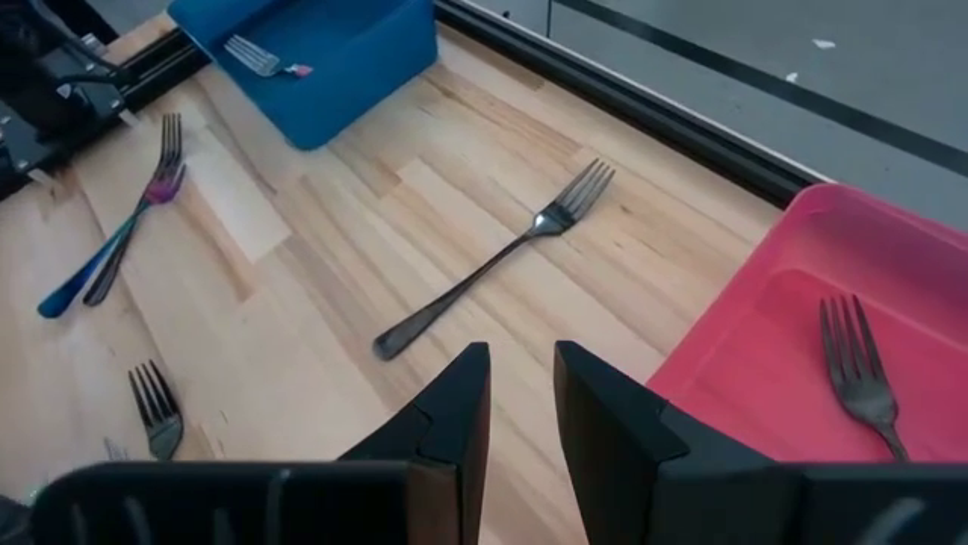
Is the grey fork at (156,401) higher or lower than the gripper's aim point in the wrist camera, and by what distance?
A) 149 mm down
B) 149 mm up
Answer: A
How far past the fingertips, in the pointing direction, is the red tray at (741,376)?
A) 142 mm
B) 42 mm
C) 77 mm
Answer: A
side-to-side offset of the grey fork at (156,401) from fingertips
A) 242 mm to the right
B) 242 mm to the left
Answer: B
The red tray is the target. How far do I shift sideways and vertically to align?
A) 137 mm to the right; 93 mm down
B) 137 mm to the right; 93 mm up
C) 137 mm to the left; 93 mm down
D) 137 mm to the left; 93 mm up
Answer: A
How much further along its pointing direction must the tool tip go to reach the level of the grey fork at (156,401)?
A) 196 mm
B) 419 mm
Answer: A
